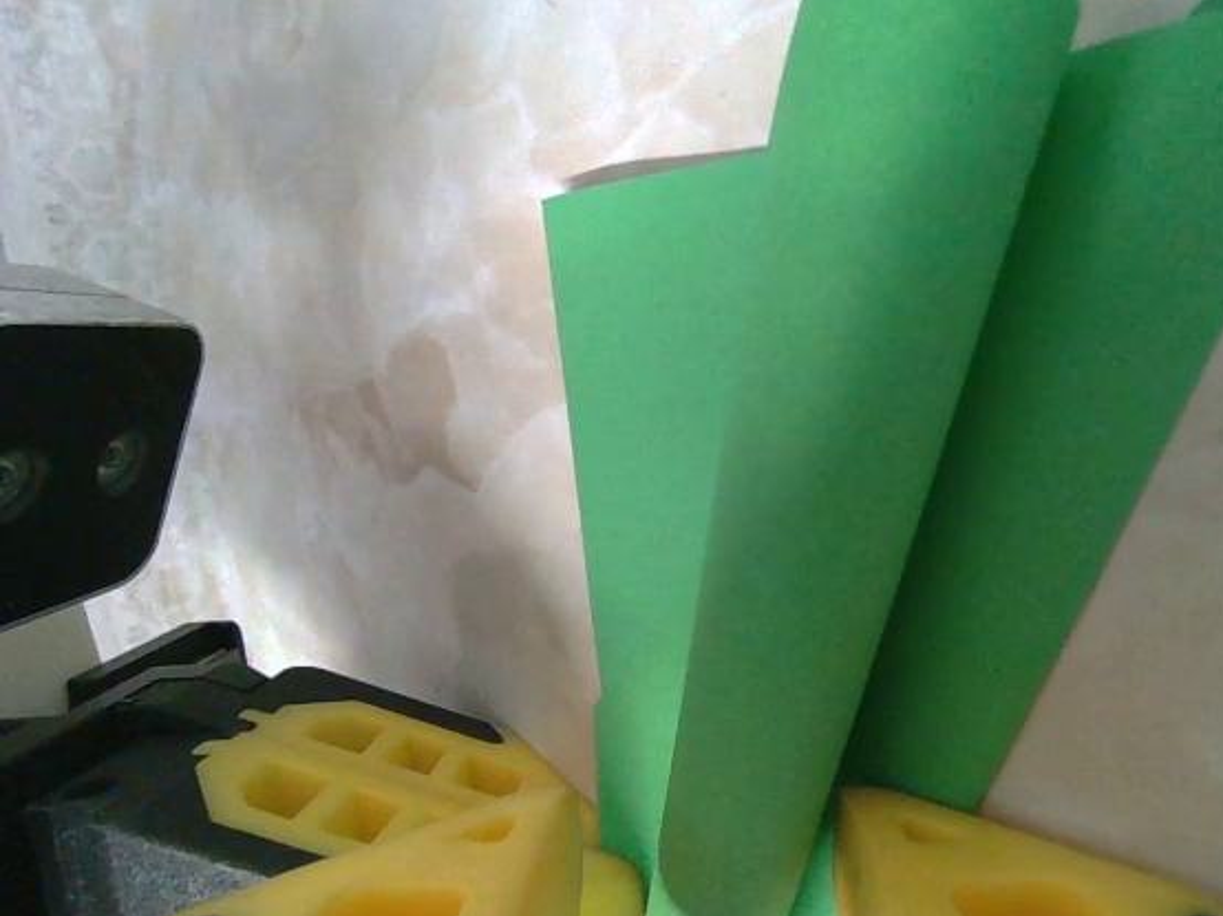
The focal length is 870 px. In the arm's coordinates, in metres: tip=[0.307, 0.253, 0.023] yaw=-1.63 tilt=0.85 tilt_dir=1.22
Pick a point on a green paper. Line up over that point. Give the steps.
Green paper: at (1184, 126)
Going straight down, the gripper lands at: (712, 829)
Gap right in the image ≈ 0.036 m
Gap up in the image ≈ 0.067 m
Image right, in the arm's axes = (cos(yaw), sin(yaw)) = (cos(-1.63), sin(-1.63)) = (-0.059, -0.998)
Image up, in the arm's axes = (-sin(yaw), cos(yaw)) = (0.998, -0.059)
Move = gap right · image right + gap up · image up = 0.036 · (-0.059, -0.998) + 0.067 · (0.998, -0.059) = (0.065, -0.040) m
Target = tip + move = (0.307, 0.253) + (0.065, -0.040) = (0.372, 0.213) m
Length of the move = √(0.065² + (-0.040)²) = 0.076 m
Lined up before the move (within 0.02 m)? 0.076 ≥ 0.02, so no
